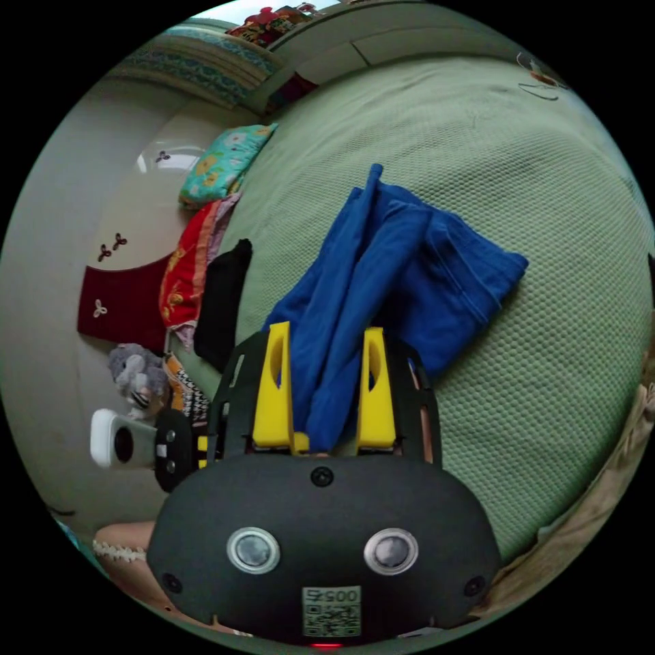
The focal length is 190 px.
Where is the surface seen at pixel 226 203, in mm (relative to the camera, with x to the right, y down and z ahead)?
(-498, -619, 712)

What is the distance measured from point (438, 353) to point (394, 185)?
250 mm

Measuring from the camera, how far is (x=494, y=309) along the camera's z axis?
146 mm

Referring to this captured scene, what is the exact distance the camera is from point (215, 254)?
74.9 centimetres

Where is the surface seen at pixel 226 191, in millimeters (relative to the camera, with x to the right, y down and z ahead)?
(-527, -722, 731)

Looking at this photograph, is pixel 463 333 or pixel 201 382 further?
pixel 201 382

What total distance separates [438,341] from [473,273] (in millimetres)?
82

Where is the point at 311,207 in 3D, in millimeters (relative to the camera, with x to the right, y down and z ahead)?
(-41, -276, 368)

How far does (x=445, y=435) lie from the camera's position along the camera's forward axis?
0.185 metres

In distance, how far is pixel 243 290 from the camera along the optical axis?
47.9 cm

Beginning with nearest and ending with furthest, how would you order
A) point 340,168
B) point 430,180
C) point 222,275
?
point 430,180 < point 340,168 < point 222,275

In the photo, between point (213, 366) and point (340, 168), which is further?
point (213, 366)

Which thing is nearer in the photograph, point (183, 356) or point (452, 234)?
point (452, 234)

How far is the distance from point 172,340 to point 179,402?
395mm

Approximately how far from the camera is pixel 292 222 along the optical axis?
0.395m

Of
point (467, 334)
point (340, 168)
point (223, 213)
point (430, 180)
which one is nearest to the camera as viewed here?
point (467, 334)

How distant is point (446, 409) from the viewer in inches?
7.46

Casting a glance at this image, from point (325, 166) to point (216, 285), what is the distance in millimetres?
490

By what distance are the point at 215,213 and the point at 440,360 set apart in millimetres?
1031

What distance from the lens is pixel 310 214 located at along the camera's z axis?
1.187 feet

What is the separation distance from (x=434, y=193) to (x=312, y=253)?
0.235 meters

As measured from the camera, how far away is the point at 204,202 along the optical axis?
2.542 ft

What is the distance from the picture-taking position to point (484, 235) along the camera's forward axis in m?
0.174
